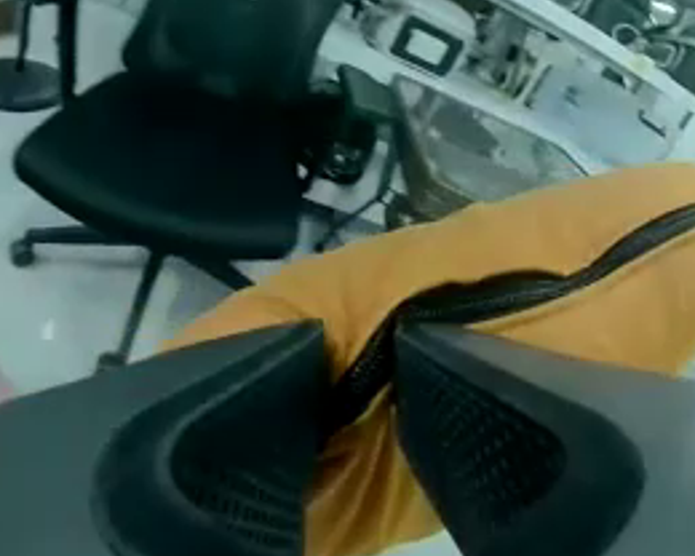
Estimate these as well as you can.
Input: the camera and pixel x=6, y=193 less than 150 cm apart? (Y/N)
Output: Y.
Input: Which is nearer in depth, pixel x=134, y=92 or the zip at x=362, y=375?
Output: zip at x=362, y=375
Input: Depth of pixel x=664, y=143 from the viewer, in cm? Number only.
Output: 124.4
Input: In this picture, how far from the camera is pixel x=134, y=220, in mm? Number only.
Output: 579
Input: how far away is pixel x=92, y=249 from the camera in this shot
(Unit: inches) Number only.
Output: 39.1
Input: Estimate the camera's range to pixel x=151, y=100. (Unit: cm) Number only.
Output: 76.0
